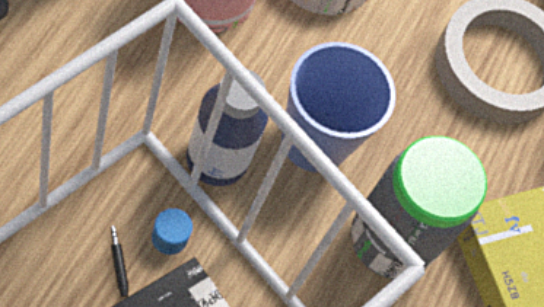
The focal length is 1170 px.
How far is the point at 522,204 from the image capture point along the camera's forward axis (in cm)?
84.7

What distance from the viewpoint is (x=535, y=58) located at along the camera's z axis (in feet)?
3.086

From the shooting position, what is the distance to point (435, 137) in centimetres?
75.7

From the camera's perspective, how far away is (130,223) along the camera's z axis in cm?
81.5

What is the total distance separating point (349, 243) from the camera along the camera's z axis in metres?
0.841

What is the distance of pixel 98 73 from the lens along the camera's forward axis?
33.82 inches

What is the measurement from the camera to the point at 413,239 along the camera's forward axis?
2.501 feet
